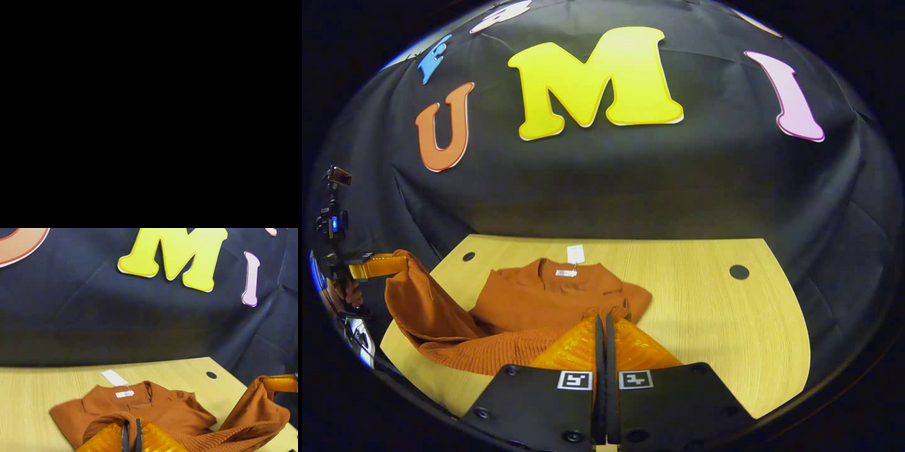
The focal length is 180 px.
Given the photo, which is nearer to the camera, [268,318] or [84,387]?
[84,387]

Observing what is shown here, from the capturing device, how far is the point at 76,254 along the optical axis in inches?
12.05

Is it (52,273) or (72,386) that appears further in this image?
(72,386)

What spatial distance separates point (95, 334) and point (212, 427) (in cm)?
46.2

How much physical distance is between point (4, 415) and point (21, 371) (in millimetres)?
167

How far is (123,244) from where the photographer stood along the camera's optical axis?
1.129 feet

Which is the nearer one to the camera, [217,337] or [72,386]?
[72,386]

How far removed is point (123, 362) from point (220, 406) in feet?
1.319

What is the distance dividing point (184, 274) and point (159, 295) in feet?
0.343

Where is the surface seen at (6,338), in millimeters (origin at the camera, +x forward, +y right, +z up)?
(312, -330, 9)

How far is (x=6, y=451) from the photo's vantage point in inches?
8.00

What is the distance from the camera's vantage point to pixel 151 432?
0.109 m

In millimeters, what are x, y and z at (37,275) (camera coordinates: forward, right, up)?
(285, -223, 153)

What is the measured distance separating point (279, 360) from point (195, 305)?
736 millimetres

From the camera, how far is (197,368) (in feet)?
2.474

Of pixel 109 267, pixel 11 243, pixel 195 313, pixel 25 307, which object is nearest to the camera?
pixel 11 243

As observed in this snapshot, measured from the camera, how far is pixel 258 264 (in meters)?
0.618

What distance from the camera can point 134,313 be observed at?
456 millimetres

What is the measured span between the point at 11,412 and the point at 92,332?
1.050 ft

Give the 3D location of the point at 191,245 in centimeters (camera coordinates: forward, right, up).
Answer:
(42.2, 12.6, 30.0)

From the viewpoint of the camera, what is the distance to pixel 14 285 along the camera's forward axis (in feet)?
0.875

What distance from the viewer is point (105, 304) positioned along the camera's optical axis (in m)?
0.401

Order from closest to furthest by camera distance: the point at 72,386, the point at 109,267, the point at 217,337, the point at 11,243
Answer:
1. the point at 11,243
2. the point at 109,267
3. the point at 72,386
4. the point at 217,337
